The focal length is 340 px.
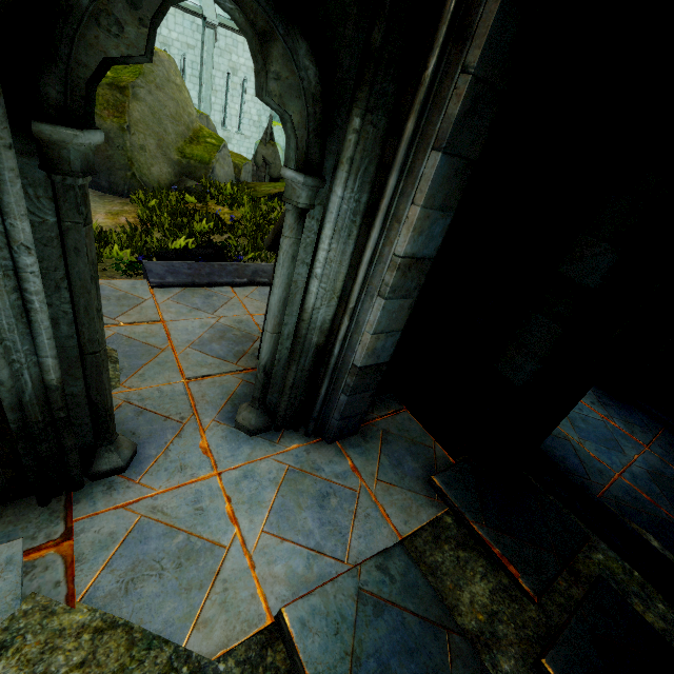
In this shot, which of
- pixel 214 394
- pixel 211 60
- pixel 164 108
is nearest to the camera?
pixel 214 394

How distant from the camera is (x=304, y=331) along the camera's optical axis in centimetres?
259

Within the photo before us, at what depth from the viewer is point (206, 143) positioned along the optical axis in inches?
428

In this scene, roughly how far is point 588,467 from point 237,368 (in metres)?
4.29

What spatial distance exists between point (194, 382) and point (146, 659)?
213 centimetres

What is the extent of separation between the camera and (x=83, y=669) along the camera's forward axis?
160 centimetres

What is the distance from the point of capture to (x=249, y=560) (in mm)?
2240

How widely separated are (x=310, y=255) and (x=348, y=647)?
7.81ft

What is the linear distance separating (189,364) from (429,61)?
3.24m

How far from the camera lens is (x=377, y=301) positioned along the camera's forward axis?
244 cm

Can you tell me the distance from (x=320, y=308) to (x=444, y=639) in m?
2.32

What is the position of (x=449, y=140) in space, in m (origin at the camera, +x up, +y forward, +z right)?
(1.10, 1.88, 0.63)

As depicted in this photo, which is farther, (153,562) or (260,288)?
(260,288)

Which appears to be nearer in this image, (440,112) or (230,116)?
(440,112)

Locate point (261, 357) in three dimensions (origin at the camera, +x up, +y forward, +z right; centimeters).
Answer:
(-17, 275, -61)

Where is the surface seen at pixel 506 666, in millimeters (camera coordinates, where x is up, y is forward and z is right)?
(-2119, 2170, 1088)

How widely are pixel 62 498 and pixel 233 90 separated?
24875mm

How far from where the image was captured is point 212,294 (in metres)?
4.91

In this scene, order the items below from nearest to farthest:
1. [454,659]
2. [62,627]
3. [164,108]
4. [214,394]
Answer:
1. [62,627]
2. [454,659]
3. [214,394]
4. [164,108]

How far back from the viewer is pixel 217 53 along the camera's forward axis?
1922 cm

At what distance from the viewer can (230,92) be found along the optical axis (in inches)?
810

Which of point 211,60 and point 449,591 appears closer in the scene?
point 449,591

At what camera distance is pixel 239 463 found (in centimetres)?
282
